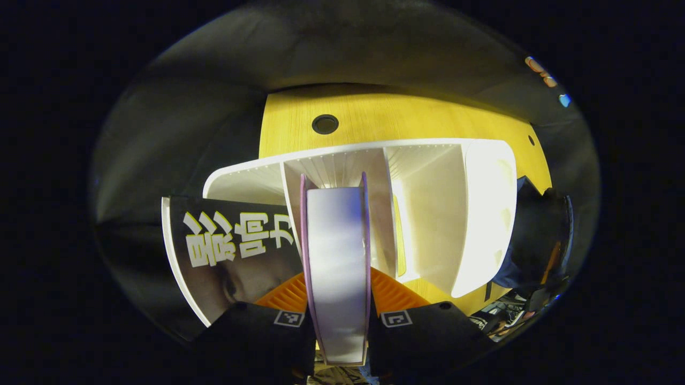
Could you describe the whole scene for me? A gripper with orange and black fingers is holding a book with a pinkish-purple cover, its white page edges facing the camera. Behind it is a white rack with dividers on a yellow wood-look surface, and a dark book with large Chinese characters on its cover is on the left. The surroundings are mostly black.
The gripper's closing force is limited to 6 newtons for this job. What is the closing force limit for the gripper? 6 newtons
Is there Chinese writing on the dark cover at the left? Yes, there are large Chinese characters on it.
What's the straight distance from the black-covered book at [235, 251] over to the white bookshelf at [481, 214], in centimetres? about 24.6 cm
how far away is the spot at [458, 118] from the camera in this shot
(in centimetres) about 34.2 cm
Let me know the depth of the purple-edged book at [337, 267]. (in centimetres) about 9.4 cm
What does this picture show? It shows a gripper holding a book in front of a white divided rack on a yellow wood-look surface.
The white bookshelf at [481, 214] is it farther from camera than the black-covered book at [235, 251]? yes
